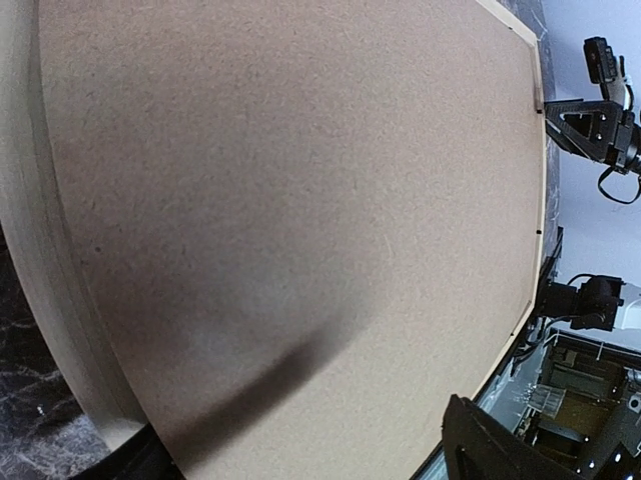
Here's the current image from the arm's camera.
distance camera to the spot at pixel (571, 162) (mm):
529
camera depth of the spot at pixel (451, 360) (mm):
204
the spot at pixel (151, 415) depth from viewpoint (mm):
77
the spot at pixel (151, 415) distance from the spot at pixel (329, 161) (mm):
94
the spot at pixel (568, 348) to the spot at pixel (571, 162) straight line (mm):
451
